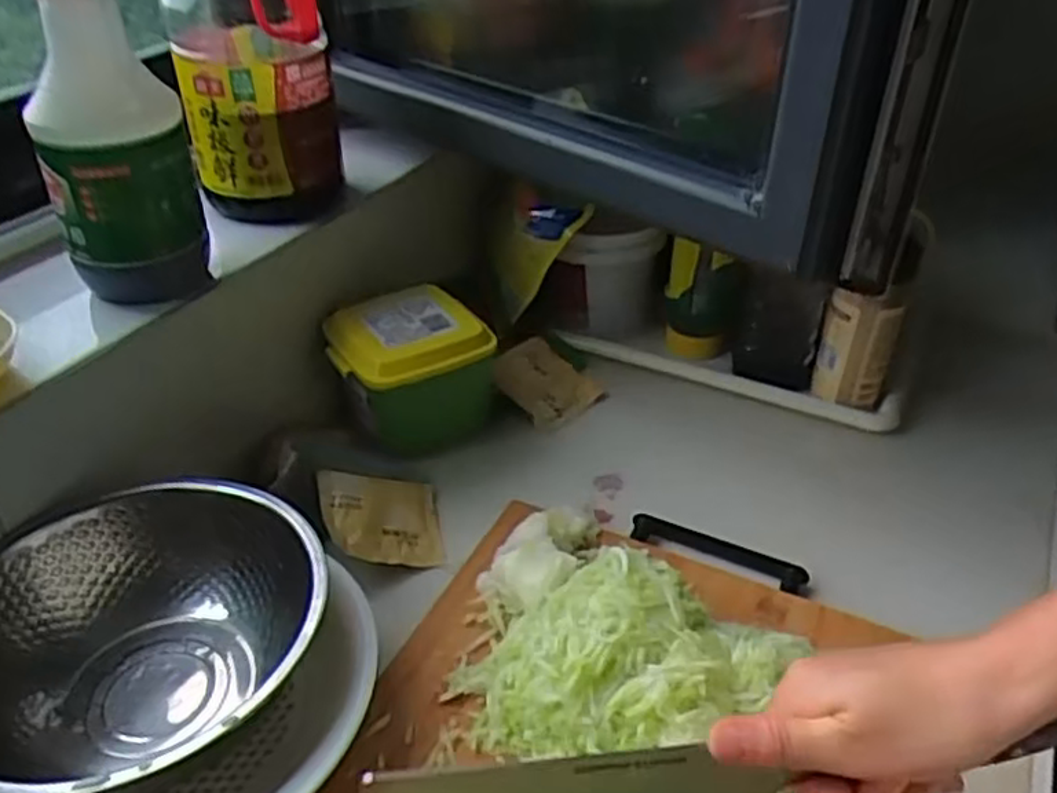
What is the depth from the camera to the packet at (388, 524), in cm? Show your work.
Edge pixels: (320, 512), (440, 528)
Actual span across the line of sight ≈ 8.7 cm
Span in the image = √((440 − 320)² + (528 − 512)²) = 121 px
Focal length ≈ 880 px
Depth = focal length × actual span / span in the image = 880 × 8.7 / 121 = 63.3 cm
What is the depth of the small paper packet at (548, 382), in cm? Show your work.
Edge pixels: (509, 348), (576, 415)
Actual span across the line of sight ≈ 8.5 cm
Span in the image = √((576 − 509)² + (415 − 348)²) = 95 px
Depth = focal length × actual span / span in the image = 880 × 8.5 / 95 = 78.7 cm
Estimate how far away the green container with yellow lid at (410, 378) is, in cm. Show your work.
Edge pixels: (325, 352), (496, 352)
Actual span across the line of sight ≈ 14.1 cm
Span in the image = 496 − 325 = 171 px
Depth = focal length × actual span / span in the image = 880 × 14.1 / 171 = 72.6 cm
